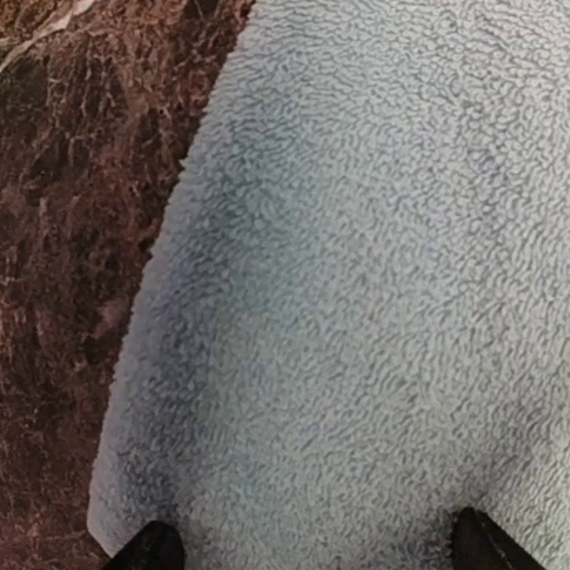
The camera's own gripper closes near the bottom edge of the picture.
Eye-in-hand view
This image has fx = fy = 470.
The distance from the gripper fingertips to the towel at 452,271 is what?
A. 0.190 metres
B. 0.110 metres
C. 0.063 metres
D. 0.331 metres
C
